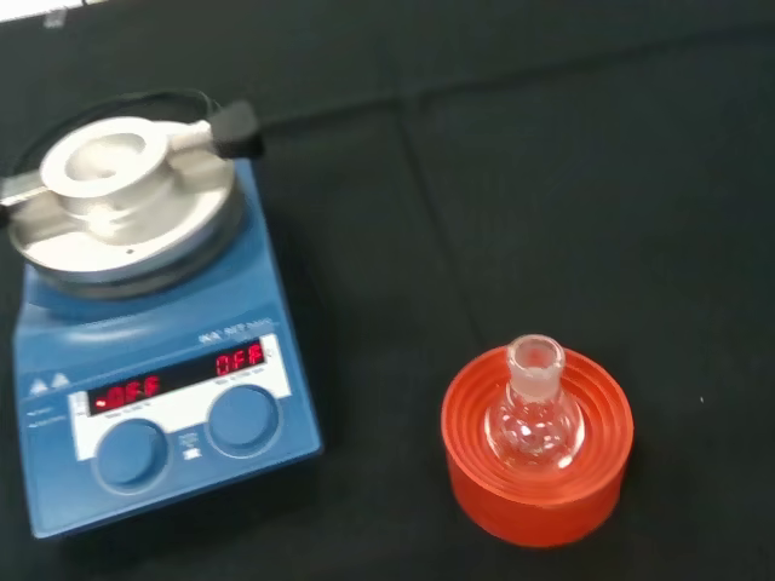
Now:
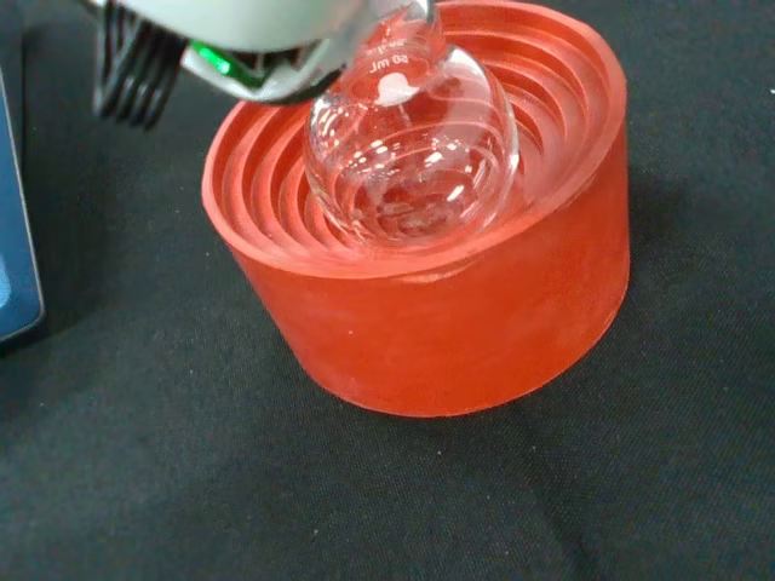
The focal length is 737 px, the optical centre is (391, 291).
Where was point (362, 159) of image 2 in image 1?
[517, 437]
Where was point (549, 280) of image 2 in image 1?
[590, 508]
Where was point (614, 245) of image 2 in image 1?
[617, 488]
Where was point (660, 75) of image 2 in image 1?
[650, 369]
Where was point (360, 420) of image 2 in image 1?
[490, 541]
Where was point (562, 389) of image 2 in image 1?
[584, 544]
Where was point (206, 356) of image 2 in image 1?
[409, 488]
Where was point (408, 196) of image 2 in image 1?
[532, 456]
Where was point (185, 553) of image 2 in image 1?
out of view
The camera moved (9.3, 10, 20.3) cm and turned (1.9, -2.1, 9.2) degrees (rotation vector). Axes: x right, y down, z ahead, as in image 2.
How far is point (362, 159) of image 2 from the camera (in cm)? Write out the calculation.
Match in image 1: (517, 437)
Lens distortion: small
Without the rotation = (517, 437) rotated by (-1.9, 2.1, -9.2) degrees = (570, 439)
Disparity in y = 439 − 159 = 280 px
Pixels from centre = 439 − 291 = 148 px
Depth = (focal length × move down − pixels from centre × move ahead) ÷ disparity = (737 × 10 − 148 × 20.3) ÷ 280 = (7370 − 3004.4) ÷ 280 = 4365.6 ÷ 280 = 15.6 cm
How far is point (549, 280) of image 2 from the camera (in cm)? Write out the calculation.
Match in image 1: (590, 508)
Lens distortion: small
Without the rotation = (590, 508) rotated by (-1.9, 2.1, -9.2) degrees = (656, 500)
Disparity in y = 500 − 280 = 220 px
Pixels from centre = 500 − 291 = 209 px
Depth = (focal length × move down − pixels from centre × move ahead) ÷ disparity = (737 × 10 − 209 × 20.3) ÷ 220 = (7370 − 4242.7) ÷ 220 = 3127.3 ÷ 220 = 14.2 cm
